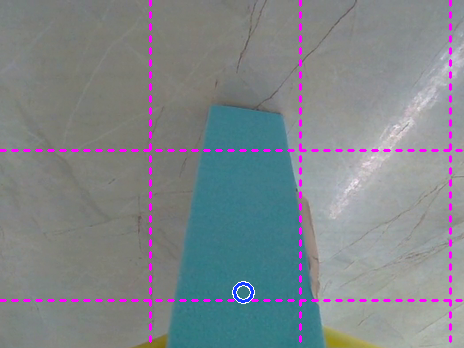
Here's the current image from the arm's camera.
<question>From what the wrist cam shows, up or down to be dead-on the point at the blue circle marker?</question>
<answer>up</answer>
